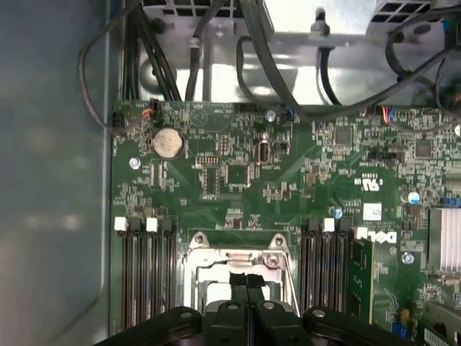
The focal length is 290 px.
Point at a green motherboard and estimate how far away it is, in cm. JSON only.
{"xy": [235, 187], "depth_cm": 20.2}
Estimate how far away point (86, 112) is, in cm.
17.0
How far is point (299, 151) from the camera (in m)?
0.20
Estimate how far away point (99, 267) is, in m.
0.19
